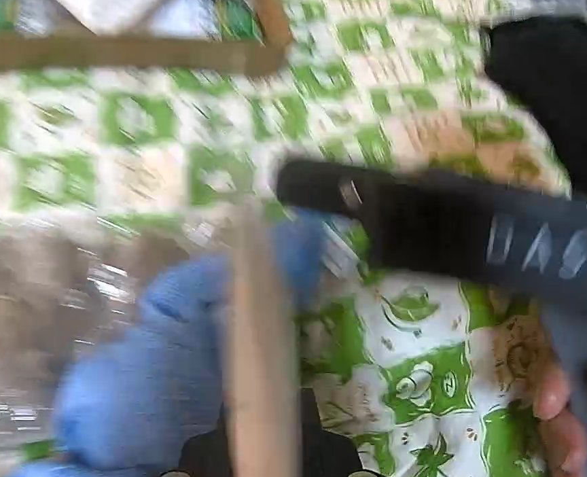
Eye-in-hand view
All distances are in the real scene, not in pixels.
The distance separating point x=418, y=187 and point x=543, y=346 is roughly 14.8cm.
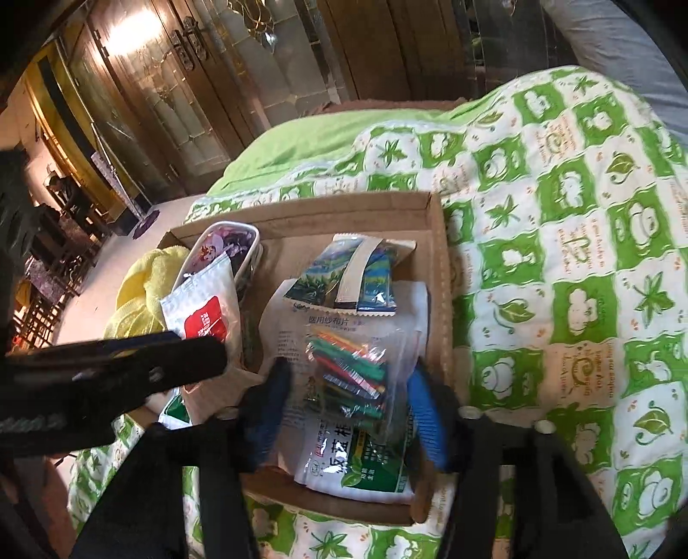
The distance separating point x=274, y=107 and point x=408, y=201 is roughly 109.8cm.
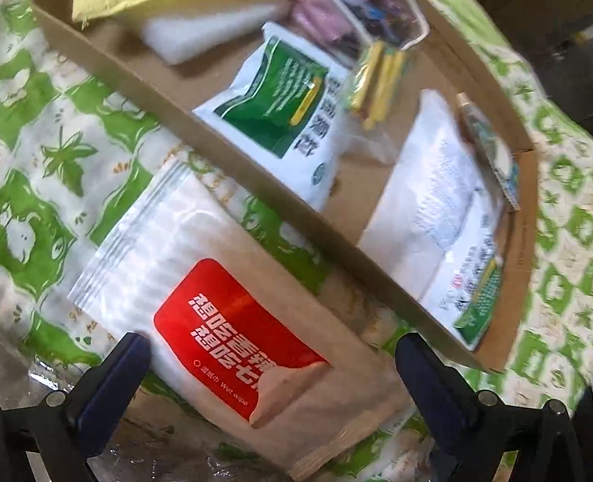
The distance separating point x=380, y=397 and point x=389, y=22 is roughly 20.4cm.
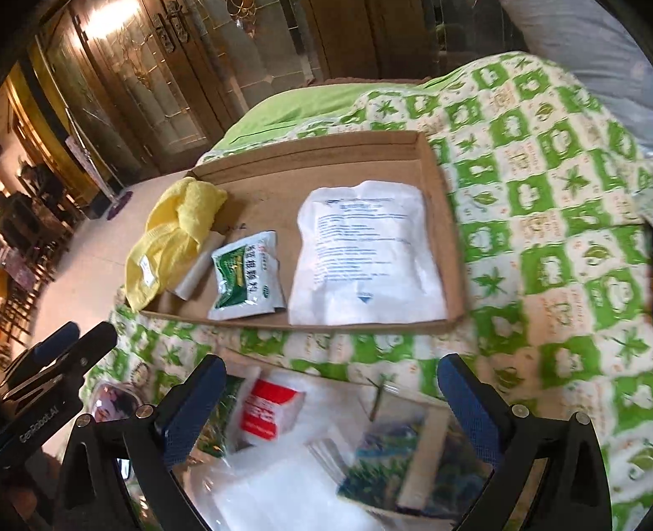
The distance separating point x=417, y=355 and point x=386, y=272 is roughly 6.4cm.
